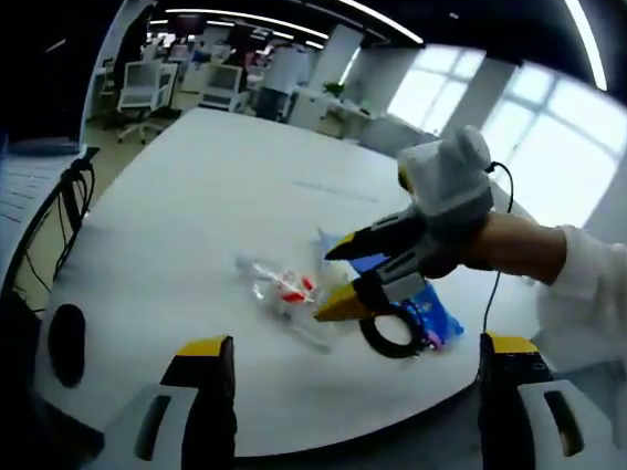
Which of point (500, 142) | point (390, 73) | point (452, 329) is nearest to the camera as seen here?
point (452, 329)

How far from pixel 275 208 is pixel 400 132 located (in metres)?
2.25

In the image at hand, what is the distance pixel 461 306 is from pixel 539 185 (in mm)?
2413

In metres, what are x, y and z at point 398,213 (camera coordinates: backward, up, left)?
(-0.248, 0.024, -0.094)

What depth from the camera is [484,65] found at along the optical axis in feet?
6.64

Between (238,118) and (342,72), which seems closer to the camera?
(238,118)

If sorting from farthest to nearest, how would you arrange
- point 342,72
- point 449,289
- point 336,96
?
point 342,72 → point 336,96 → point 449,289

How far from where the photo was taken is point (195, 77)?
365.8 cm

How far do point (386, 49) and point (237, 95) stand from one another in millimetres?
4392

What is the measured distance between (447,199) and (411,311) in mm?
282

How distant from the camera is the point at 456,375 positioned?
290 mm

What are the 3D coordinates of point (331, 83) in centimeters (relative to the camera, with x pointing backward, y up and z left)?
(-314.6, 238.9, -19.0)

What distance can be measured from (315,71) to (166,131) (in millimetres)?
5312

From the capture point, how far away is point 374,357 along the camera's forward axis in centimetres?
29.3

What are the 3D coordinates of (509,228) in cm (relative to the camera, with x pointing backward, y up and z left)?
(-14.8, 0.7, -16.5)

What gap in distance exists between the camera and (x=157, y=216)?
0.36 meters

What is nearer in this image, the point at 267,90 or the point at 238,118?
the point at 238,118

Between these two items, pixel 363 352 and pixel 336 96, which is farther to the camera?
pixel 336 96

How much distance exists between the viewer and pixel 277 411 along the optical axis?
202mm

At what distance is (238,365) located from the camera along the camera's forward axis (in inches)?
9.16

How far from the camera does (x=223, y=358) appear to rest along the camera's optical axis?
0.277 ft

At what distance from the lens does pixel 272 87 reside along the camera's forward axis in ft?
7.67

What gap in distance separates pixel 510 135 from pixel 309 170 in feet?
9.08
